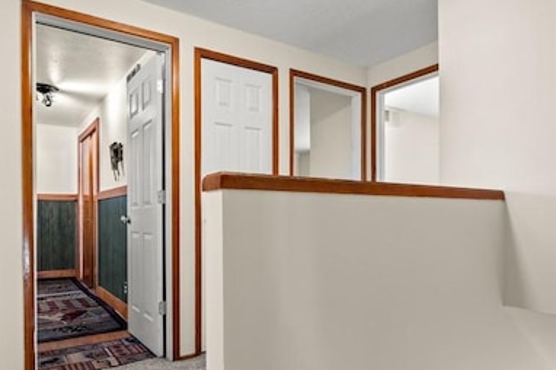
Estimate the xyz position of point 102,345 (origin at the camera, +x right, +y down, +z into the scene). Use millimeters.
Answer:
(-1253, 1153, 2765)

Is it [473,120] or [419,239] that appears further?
[473,120]

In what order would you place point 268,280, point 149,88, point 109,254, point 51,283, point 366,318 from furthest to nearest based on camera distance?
point 51,283 → point 109,254 → point 149,88 → point 366,318 → point 268,280

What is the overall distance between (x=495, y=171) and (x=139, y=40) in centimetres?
220

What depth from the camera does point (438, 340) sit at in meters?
1.68

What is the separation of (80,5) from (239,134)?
122cm

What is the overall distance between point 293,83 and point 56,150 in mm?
4446

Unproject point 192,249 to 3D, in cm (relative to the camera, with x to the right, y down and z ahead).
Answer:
(-56, 43, 260)

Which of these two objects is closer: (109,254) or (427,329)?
(427,329)

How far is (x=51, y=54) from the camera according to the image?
356 cm

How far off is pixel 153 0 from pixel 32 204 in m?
1.40

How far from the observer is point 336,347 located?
4.37 feet

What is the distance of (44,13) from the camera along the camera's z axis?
217 cm

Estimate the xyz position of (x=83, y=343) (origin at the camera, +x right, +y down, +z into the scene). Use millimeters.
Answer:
(-1418, 1156, 2822)

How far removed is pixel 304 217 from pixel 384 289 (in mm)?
475

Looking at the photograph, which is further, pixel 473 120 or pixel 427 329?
pixel 473 120

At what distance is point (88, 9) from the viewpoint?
91.4 inches

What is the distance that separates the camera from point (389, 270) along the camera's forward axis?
1521 millimetres

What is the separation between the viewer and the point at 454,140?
2.41m

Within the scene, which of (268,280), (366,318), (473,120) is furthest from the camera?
(473,120)

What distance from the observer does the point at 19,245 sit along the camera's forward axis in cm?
199

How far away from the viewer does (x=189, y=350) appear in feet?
8.17

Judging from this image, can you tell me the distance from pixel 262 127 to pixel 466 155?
1408mm
